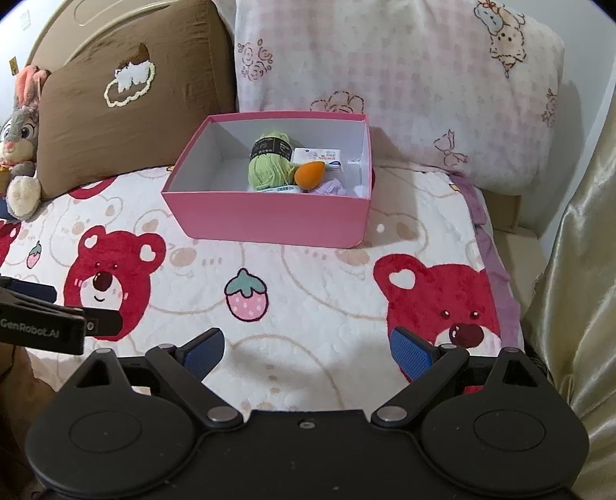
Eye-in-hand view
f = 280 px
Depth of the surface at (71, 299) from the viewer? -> 39.3 centimetres
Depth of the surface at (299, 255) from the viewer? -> 42.1 centimetres
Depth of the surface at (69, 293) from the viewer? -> 40.0 centimetres
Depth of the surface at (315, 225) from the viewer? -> 38.3 centimetres
